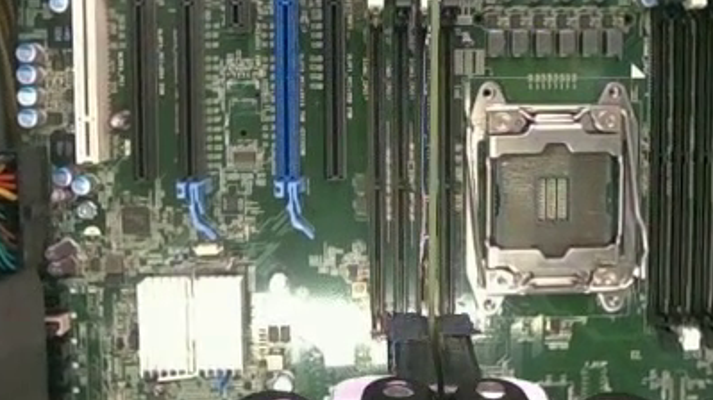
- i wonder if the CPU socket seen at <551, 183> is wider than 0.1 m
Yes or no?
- no
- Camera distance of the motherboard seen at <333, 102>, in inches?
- 12 in
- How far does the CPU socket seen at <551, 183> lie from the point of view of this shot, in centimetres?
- 31 cm
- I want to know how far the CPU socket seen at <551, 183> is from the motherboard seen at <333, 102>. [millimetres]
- 102 mm
